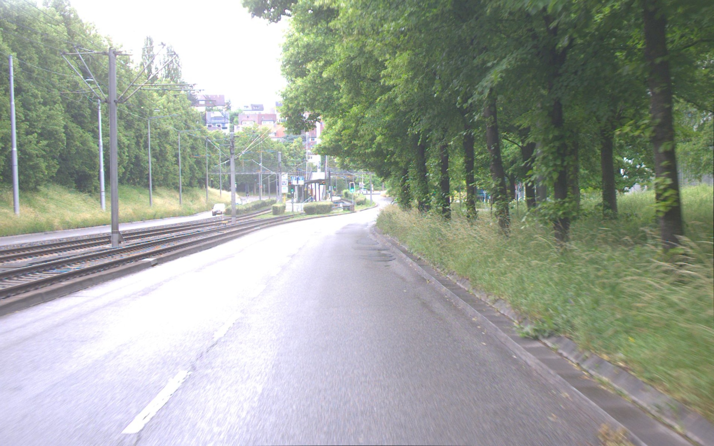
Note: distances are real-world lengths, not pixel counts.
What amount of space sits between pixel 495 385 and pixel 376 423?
2.24m

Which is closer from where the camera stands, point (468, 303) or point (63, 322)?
point (63, 322)

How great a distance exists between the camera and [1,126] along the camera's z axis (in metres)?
73.4

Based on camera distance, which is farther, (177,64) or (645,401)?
(177,64)

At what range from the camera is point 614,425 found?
8.36 metres

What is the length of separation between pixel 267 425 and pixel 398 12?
10988mm

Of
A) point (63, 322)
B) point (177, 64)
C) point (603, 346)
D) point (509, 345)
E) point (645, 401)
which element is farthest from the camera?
point (177, 64)

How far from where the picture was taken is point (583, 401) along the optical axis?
31.3 feet

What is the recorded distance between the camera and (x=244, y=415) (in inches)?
360

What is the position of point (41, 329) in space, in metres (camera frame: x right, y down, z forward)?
(-3.73, 1.31, 15.16)

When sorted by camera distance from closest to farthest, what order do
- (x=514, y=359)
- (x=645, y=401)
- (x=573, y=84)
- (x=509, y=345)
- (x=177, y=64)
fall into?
(x=645, y=401)
(x=514, y=359)
(x=509, y=345)
(x=573, y=84)
(x=177, y=64)

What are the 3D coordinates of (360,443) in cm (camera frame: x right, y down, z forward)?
(4, 141, 802)

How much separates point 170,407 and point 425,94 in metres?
23.1

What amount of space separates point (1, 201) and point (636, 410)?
240ft

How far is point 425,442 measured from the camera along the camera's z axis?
8.14m

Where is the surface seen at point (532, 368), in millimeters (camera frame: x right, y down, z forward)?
(1620, 1364, 11626)

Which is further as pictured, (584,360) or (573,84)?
(573,84)

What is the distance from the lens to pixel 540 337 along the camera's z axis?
13.2m

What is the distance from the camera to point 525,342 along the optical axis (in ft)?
43.1

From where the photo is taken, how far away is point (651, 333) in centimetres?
1063

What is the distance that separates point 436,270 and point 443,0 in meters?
8.74

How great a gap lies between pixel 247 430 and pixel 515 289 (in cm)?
887

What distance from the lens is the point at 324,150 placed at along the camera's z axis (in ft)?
211
